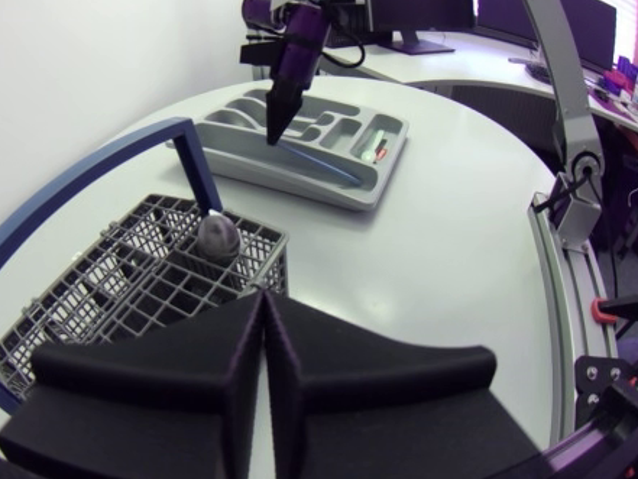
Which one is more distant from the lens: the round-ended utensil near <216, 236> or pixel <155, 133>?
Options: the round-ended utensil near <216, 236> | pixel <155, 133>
the round-ended utensil near <216, 236>
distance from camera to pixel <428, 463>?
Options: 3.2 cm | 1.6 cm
3.2 cm
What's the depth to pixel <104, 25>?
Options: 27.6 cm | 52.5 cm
52.5 cm
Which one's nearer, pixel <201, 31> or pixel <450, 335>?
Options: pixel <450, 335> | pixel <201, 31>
pixel <450, 335>
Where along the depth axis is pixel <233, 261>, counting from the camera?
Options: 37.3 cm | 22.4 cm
22.4 cm
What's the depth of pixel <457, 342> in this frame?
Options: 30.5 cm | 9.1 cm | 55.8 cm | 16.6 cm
30.5 cm
